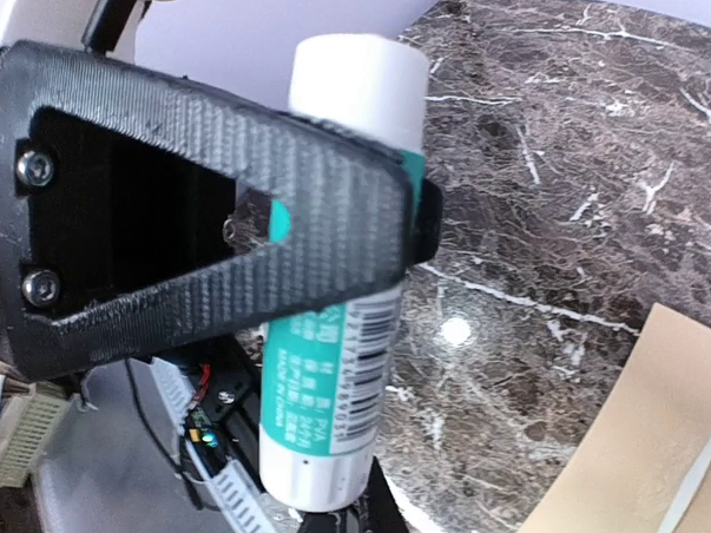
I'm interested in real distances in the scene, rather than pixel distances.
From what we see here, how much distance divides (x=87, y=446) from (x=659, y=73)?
92.2 centimetres

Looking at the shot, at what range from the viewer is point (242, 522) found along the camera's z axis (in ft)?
1.060

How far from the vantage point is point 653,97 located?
339mm

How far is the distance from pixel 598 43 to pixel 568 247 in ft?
1.057

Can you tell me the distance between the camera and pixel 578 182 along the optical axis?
0.342m

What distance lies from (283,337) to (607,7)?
26.29 inches

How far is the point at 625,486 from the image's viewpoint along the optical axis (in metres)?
0.207

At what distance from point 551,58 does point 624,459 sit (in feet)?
1.522

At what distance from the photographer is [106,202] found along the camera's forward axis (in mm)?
66

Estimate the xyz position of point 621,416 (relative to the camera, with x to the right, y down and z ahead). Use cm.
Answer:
(19.2, 10.8, 23.4)

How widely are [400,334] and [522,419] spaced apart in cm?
13.2

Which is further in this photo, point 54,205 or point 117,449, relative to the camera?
point 117,449

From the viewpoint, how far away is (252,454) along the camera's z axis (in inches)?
14.05

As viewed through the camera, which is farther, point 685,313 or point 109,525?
point 109,525

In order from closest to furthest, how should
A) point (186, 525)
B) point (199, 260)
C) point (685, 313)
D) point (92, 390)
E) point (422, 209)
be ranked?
point (422, 209)
point (199, 260)
point (685, 313)
point (186, 525)
point (92, 390)

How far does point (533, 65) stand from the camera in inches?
17.39

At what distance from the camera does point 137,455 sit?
0.423 metres

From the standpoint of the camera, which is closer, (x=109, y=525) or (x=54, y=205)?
(x=54, y=205)

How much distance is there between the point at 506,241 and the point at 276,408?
0.328 m

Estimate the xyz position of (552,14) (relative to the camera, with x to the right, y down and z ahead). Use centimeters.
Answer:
(29.6, -37.7, 47.6)

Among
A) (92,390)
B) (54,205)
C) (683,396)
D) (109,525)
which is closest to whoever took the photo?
(54,205)

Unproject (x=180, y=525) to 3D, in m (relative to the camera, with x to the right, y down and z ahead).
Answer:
(-0.187, 0.279, 0.347)

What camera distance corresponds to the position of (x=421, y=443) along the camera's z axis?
29.9 centimetres
